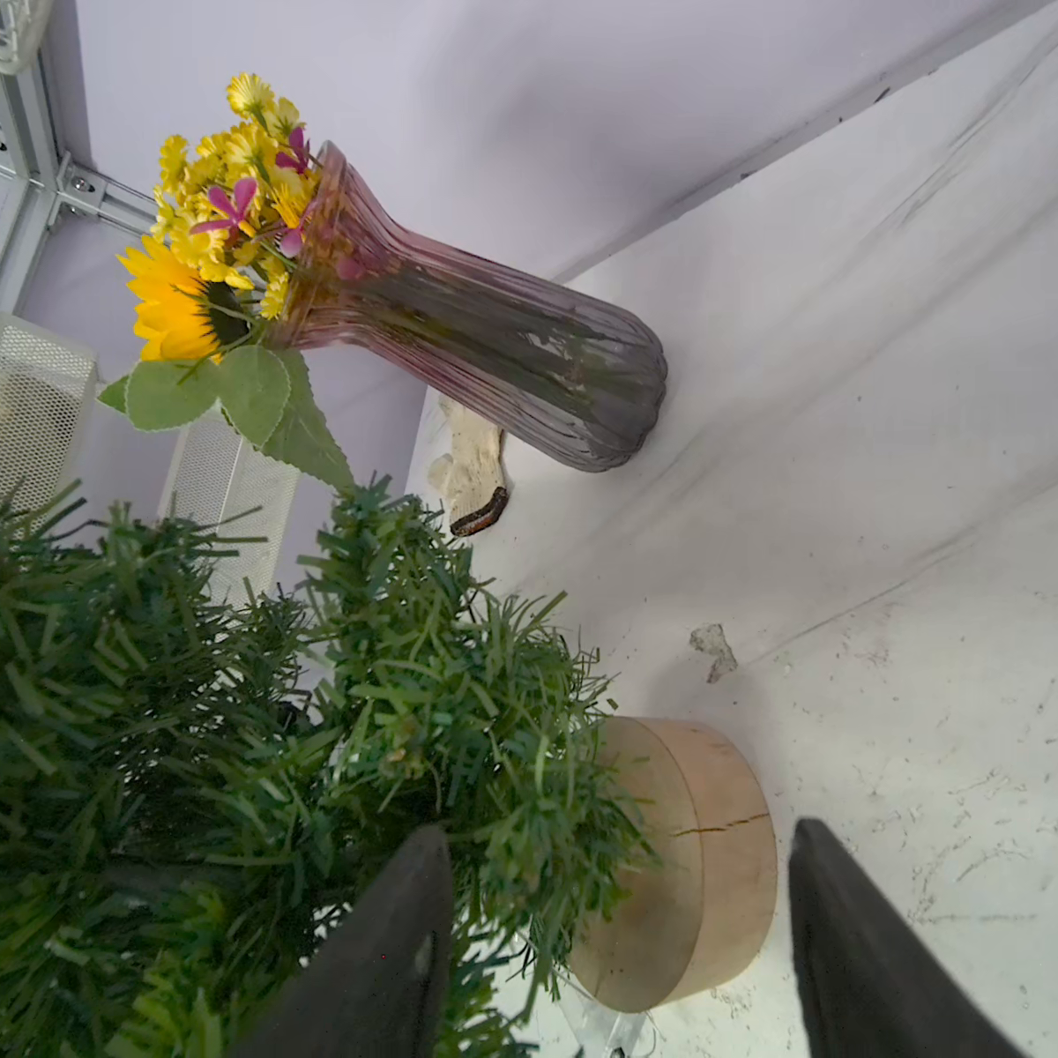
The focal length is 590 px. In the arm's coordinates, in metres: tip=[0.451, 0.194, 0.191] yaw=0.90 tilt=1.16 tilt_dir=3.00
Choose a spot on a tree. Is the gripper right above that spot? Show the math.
Tree: at (97, 733)
Where the gripper would land: (1004, 843)
Gap right in the picture: about -0.114 m
Gap up in the picture: about 0.020 m
Picture right, in the arm's axes = (cos(yaw), sin(yaw)) = (cos(0.90), sin(0.90)) = (0.622, 0.783)
Picture up, in the arm's axes = (-sin(yaw), cos(yaw)) = (-0.783, 0.622)
Move = gap right * picture right + gap up * picture up = -0.114 * (0.622, 0.783) + 0.020 * (-0.783, 0.622) = (-0.087, -0.077) m
Goal = tip + move = (0.451, 0.194) + (-0.087, -0.077) = (0.364, 0.117) m
Length of the move = sqrt((-0.087)^2 + (-0.077)^2) = 0.116 m
Lined up (within 0.02 m)? 0.116 >= 0.02, so no
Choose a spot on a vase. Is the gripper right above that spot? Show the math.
Vase: at (488, 348)
Where the gripper would land: (1004, 843)
Gap right in the picture: about -0.159 m
Gap up in the picture: about 0.223 m
Picture right, in the arm's axes = (cos(yaw), sin(yaw)) = (cos(0.90), sin(0.90)) = (0.622, 0.783)
Picture up, in the arm's axes = (-sin(yaw), cos(yaw)) = (-0.783, 0.622)
Move = gap right * picture right + gap up * picture up = -0.159 * (0.622, 0.783) + 0.223 * (-0.783, 0.622) = (-0.274, 0.014) m
Goal = tip + move = (0.451, 0.194) + (-0.274, 0.014) = (0.177, 0.208) m
Length of the move = sqrt((-0.274)^2 + 0.014^2) = 0.274 m
Lined up (within 0.02 m)? 0.274 >= 0.02, so no
